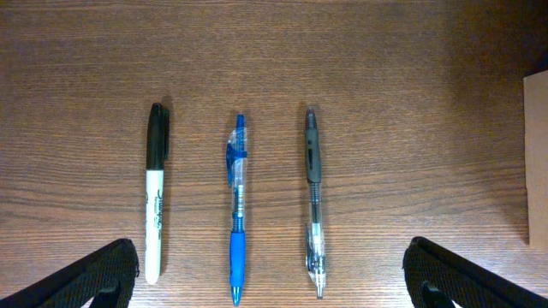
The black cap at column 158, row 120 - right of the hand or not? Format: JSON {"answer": false}
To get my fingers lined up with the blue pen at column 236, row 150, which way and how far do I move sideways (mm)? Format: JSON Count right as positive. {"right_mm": -28}
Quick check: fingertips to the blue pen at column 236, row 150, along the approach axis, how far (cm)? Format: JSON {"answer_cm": 11.8}
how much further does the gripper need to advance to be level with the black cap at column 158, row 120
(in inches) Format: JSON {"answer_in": 5.0}
